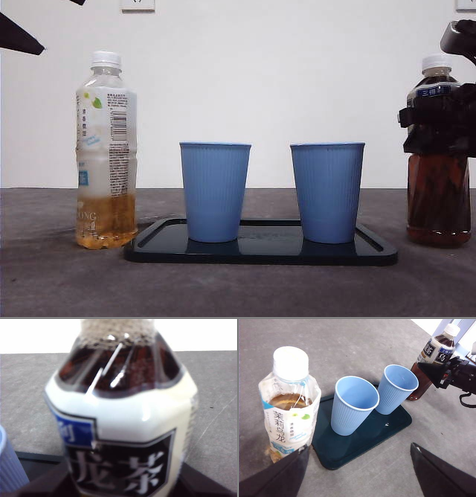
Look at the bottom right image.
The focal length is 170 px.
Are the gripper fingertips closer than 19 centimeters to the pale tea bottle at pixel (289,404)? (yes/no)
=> Yes.
